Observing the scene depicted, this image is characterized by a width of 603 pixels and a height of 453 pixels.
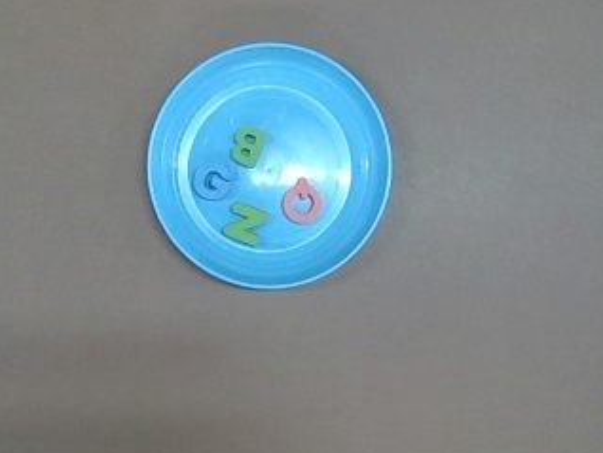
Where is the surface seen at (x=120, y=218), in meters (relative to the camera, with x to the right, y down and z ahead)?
(-0.154, -0.006, 0.619)

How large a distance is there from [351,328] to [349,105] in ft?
0.610

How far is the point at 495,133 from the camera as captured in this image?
2.076 ft

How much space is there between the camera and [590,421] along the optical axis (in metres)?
0.631

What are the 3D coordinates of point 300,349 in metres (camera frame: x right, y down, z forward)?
(-0.001, 0.106, 0.622)

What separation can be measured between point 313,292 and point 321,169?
103mm

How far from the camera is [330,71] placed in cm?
61.3

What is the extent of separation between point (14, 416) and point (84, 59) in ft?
1.019

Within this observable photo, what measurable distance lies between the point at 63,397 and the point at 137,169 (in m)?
0.206

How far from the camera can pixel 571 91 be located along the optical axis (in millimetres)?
636

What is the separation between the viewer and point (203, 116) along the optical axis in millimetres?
616

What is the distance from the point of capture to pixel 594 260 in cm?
63.4

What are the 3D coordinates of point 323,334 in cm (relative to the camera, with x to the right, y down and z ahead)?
(1.8, 9.3, 62.3)

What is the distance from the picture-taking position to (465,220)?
63.0cm

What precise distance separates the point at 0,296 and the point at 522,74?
478 mm

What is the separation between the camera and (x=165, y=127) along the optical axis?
0.605 m

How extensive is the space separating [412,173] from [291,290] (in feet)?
0.465

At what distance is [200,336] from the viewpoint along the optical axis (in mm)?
619
